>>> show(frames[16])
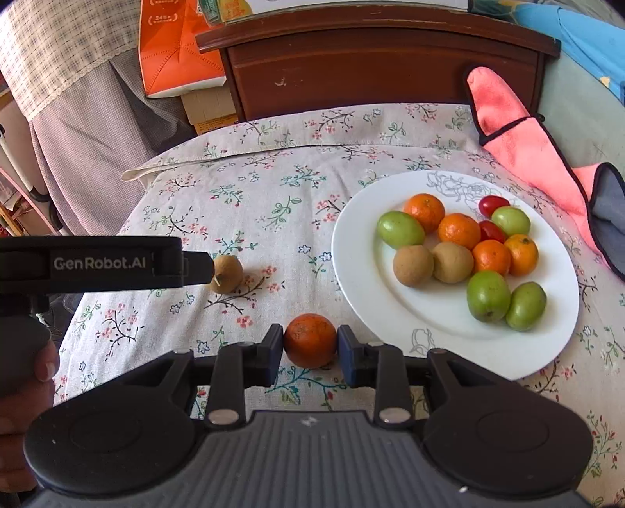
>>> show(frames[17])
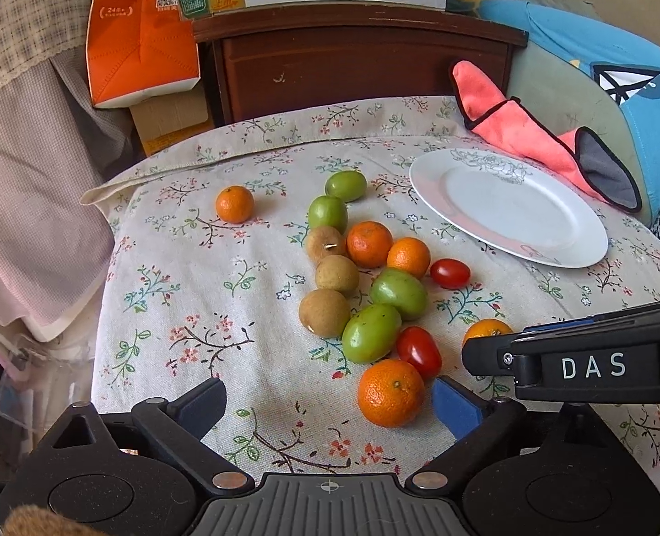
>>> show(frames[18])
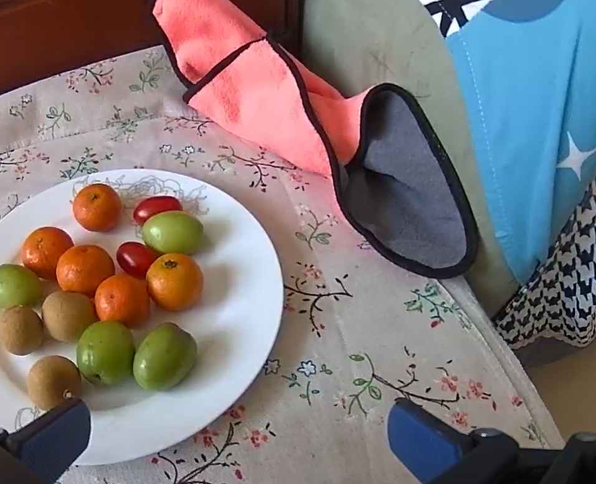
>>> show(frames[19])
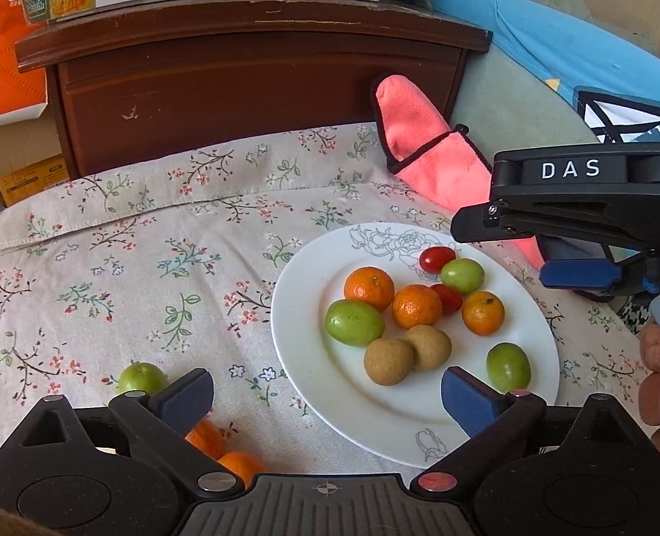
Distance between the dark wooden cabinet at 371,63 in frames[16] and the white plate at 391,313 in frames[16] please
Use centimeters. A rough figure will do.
32 centimetres

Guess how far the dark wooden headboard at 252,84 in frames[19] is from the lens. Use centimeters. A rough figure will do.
33 centimetres

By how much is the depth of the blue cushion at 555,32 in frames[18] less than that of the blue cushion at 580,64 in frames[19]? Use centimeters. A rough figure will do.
10 centimetres

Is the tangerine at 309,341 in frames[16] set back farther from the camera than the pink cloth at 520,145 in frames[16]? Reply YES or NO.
NO

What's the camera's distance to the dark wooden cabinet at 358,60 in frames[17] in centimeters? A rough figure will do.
40 centimetres

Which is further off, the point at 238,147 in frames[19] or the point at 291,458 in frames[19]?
the point at 238,147 in frames[19]

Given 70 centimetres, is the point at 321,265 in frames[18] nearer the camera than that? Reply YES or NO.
YES

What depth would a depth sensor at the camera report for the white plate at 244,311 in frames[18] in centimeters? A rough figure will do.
25 centimetres

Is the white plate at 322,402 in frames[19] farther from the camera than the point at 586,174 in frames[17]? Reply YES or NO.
NO

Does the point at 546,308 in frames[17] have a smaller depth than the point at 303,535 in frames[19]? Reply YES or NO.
NO

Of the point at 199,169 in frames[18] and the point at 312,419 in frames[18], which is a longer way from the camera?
the point at 199,169 in frames[18]

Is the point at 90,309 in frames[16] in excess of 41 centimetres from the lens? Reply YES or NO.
NO

